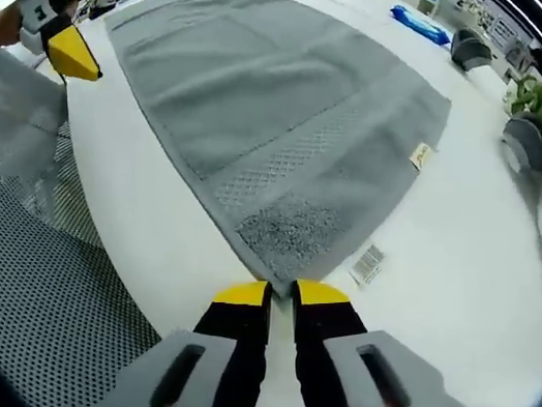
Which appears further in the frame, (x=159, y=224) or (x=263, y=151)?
(x=263, y=151)

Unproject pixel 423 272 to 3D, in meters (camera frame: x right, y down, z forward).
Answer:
(0.117, 0.057, 0.134)

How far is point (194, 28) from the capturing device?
22.6 cm

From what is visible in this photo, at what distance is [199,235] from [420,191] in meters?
0.18

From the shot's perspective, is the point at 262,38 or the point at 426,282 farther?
the point at 262,38

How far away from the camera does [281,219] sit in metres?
0.14

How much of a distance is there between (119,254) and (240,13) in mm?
364

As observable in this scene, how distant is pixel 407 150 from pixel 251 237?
0.521 ft

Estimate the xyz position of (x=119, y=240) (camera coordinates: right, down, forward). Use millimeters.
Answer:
(-108, 29, 128)

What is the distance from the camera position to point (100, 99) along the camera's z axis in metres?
0.17

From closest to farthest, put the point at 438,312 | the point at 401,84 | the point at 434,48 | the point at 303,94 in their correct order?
the point at 438,312, the point at 303,94, the point at 401,84, the point at 434,48

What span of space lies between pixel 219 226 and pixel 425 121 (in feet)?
0.79

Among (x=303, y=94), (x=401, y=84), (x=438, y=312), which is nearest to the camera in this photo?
(x=438, y=312)

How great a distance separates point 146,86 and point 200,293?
20.4 centimetres

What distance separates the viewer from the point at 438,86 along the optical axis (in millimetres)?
230

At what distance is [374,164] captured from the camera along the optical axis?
0.533 ft

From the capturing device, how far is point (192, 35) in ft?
0.71

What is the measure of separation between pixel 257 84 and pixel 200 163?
96 millimetres

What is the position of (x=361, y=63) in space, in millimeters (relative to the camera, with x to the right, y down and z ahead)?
(113, -171, 215)

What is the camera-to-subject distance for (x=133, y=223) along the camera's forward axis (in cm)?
13.3

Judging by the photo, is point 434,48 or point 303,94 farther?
point 434,48

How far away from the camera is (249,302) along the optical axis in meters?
0.09

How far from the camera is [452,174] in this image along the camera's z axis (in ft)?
0.56
